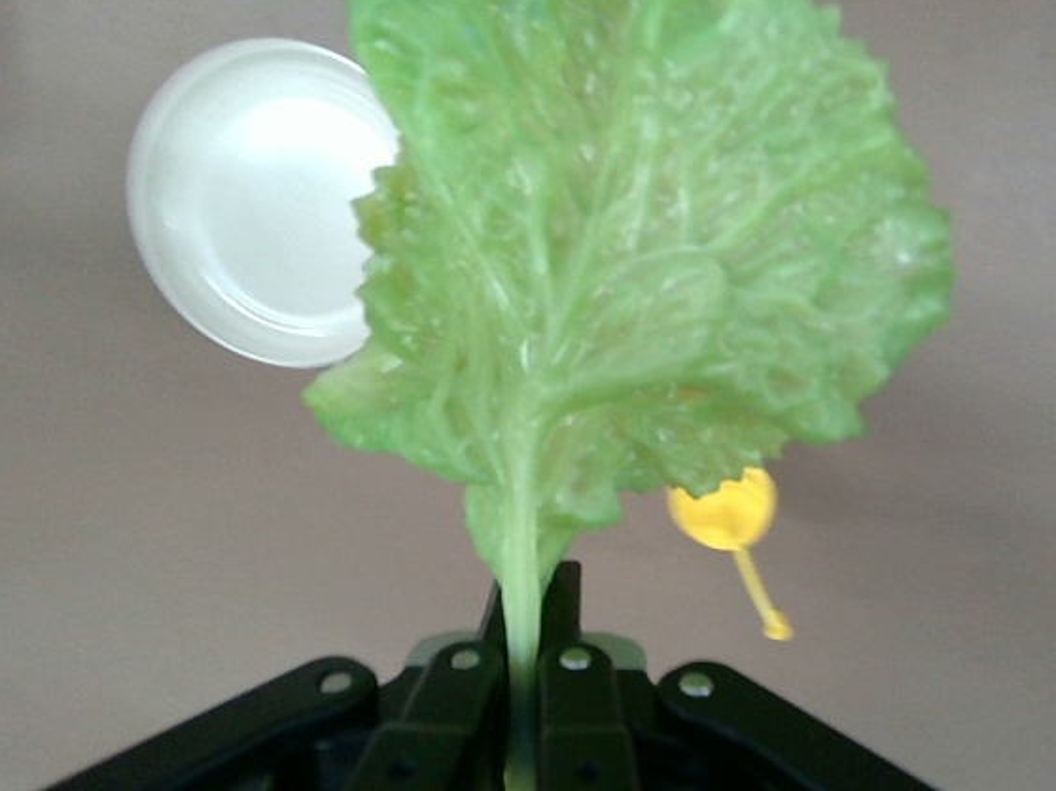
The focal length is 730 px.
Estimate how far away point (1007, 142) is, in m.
0.436
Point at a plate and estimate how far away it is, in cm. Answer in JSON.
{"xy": [260, 139], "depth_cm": 45.6}
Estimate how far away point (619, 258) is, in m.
0.116
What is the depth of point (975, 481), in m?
0.476
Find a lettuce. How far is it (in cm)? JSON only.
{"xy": [655, 233], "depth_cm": 11.6}
